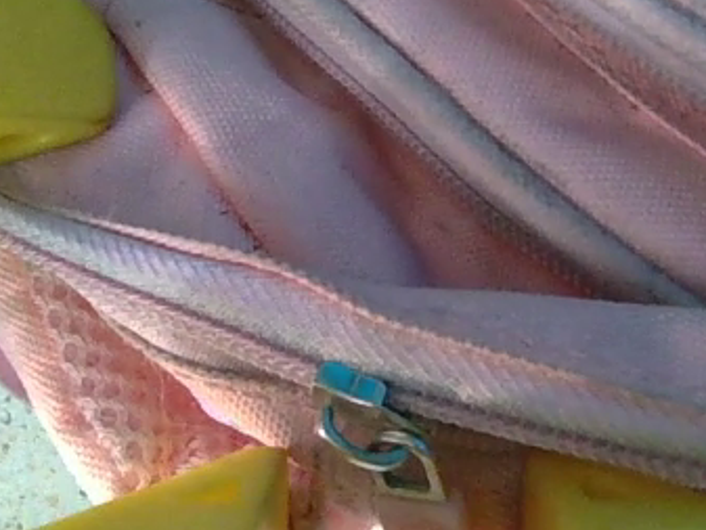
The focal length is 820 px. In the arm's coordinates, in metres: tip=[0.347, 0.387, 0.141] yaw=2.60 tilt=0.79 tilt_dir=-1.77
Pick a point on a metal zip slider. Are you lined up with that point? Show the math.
Metal zip slider: pixel (376, 426)
Going straight down, the gripper lands at: (407, 491)
Error right in the picture ~ 0.002 m
Error up in the picture ~ 0.007 m
Picture right, in the arm's axes = (cos(yaw), sin(yaw)) = (cos(2.60), sin(2.60)) = (-0.857, 0.516)
Picture up, in the arm's axes = (-sin(yaw), cos(yaw)) = (-0.516, -0.857)
Move = error right * picture right + error up * picture up = 0.002 * (-0.857, 0.516) + 0.007 * (-0.516, -0.857) = (-0.005, -0.005) m
Goal = tip + move = (0.347, 0.387) + (-0.005, -0.005) = (0.342, 0.382) m
Length of the move = sqrt((-0.005)**2 + (-0.005)**2) = 0.007 m
Lined up (within 0.02 m)? 0.007 < 0.02, so yes
